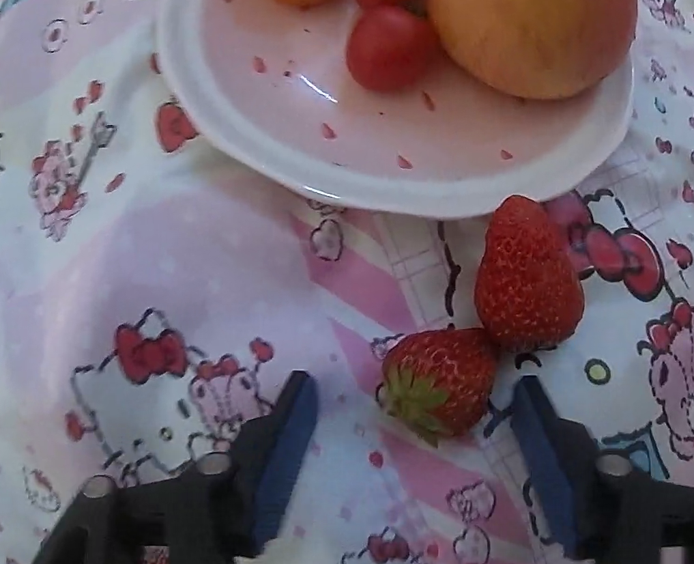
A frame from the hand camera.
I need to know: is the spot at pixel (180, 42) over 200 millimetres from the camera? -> No.
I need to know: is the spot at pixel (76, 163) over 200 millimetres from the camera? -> No.
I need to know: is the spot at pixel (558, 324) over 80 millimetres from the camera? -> Yes.
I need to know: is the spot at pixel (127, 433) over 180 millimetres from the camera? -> No.
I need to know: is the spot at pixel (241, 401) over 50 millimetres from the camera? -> Yes.
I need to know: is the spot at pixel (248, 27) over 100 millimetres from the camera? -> Yes.
